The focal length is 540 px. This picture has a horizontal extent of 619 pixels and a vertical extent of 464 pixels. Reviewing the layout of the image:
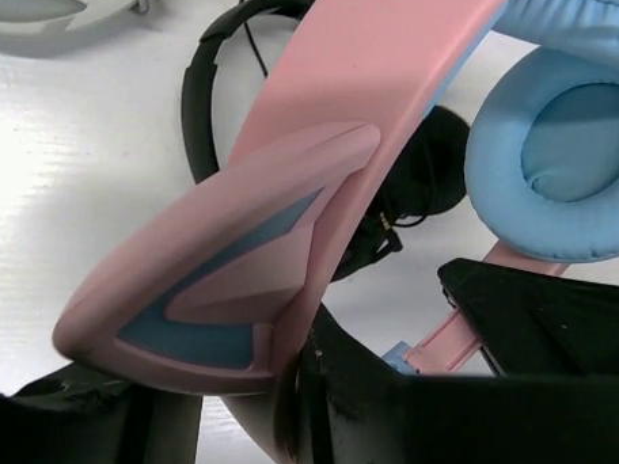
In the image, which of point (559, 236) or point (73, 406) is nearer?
point (73, 406)

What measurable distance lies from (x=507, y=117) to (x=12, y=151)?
23.0cm

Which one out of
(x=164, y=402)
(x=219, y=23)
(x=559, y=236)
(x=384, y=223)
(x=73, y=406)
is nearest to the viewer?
(x=73, y=406)

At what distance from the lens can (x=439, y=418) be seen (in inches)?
1.31

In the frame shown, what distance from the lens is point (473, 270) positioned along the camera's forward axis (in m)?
0.23

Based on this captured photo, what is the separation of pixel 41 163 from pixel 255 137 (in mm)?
209

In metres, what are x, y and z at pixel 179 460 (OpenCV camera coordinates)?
(-0.025, 0.044, 0.101)

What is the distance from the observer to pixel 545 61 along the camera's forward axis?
197 millimetres

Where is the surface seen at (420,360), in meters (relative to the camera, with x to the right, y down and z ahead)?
(0.044, 0.051, 0.216)

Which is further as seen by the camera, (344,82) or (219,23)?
(219,23)

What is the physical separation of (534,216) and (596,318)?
0.04 m

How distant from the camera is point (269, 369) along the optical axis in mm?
104

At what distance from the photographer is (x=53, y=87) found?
265 millimetres

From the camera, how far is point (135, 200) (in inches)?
11.26

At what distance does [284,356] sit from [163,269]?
3.4cm

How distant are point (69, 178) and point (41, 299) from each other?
0.213 feet

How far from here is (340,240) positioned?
0.10m

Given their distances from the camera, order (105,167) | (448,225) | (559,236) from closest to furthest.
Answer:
1. (559,236)
2. (105,167)
3. (448,225)

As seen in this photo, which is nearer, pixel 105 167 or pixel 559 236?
pixel 559 236

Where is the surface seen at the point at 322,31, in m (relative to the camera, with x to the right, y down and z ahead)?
(0.002, -0.039, 0.105)

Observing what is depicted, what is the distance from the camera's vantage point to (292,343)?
0.336 ft

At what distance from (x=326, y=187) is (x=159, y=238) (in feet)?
0.10

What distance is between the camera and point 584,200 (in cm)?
19.1
